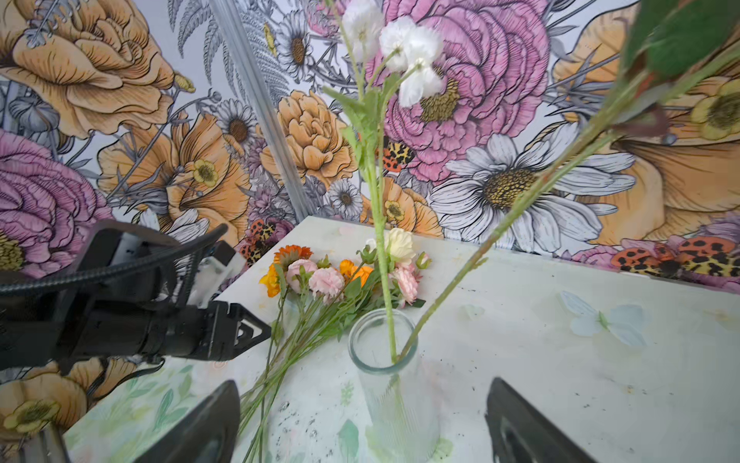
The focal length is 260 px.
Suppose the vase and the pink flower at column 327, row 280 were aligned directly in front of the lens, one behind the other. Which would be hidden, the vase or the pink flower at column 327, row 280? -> the pink flower
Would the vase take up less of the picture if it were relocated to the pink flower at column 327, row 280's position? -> yes
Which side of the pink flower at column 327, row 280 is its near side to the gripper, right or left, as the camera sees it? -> right
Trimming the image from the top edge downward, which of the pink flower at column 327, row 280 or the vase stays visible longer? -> the vase
